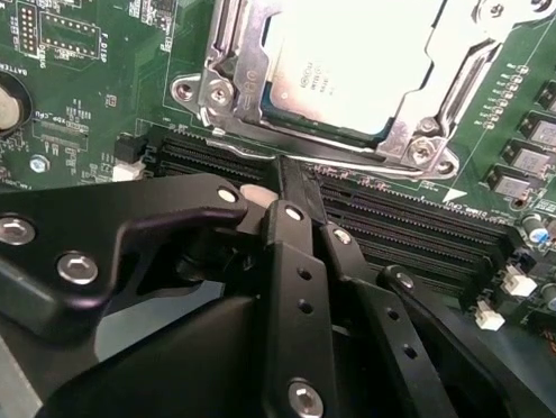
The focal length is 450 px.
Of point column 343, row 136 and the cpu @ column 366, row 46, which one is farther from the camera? point column 343, row 136
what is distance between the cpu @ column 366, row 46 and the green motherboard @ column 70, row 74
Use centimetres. 10.1 centimetres
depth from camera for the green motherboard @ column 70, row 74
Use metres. 0.152 metres
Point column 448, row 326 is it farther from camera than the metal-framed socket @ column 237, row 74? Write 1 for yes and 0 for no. 0
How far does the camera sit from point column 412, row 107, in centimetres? 14.2 centimetres
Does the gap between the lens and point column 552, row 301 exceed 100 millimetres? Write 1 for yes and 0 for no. 1
